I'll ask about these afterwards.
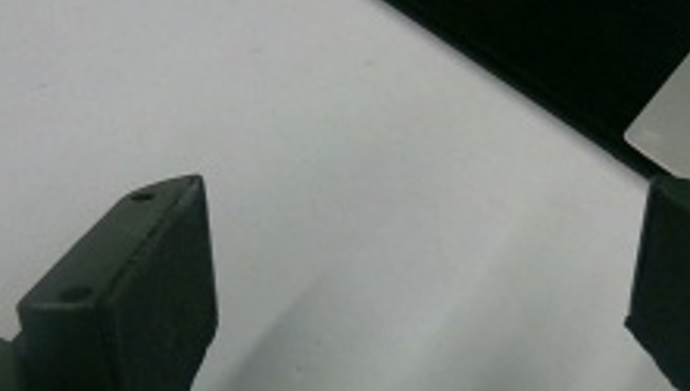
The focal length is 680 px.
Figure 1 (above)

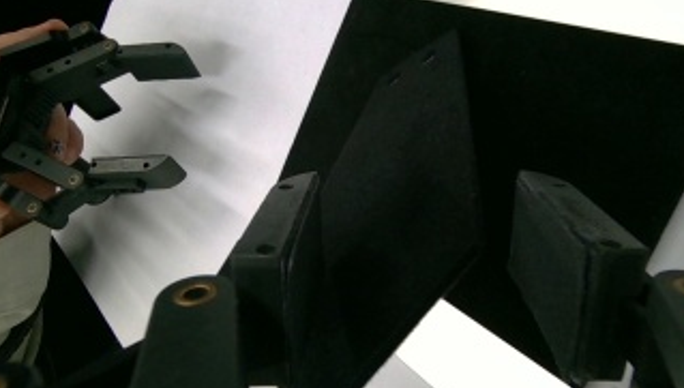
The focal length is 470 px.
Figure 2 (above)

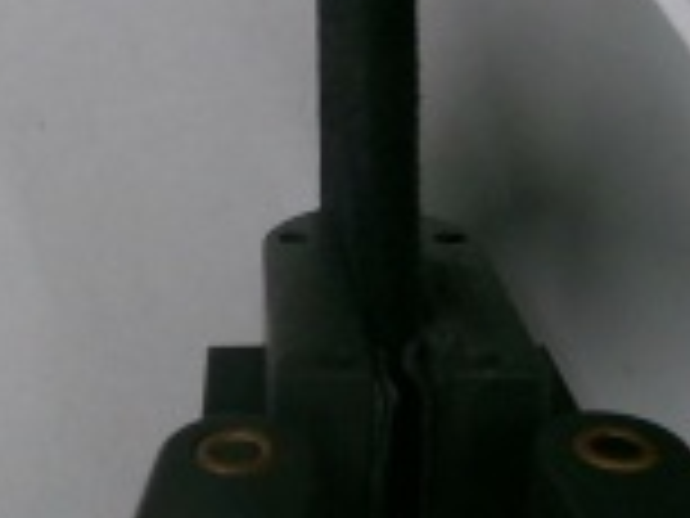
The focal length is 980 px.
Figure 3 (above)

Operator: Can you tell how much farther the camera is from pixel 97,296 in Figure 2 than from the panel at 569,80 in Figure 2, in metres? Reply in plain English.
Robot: My estimate is 0.212 m.
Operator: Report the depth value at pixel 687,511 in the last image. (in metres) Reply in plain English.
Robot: Approximately 0.066 m.
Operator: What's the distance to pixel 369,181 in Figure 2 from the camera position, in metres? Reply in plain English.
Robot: Its depth is about 0.138 m.
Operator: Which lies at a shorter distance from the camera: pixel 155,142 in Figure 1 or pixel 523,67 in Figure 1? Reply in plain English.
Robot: Pixel 155,142 in Figure 1 is nearer.
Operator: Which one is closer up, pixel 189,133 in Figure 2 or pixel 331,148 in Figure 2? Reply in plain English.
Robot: That would be pixel 331,148 in Figure 2.
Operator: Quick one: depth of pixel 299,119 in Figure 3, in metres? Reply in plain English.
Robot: Looks like 0.158 m.
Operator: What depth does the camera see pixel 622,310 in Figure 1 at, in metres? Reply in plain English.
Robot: Somewhere near 0.132 m.
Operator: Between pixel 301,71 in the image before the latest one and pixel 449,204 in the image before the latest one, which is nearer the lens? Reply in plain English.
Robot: Pretty sure it's pixel 449,204 in the image before the latest one.
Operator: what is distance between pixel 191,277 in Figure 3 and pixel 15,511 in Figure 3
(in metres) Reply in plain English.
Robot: I get 0.043 m.
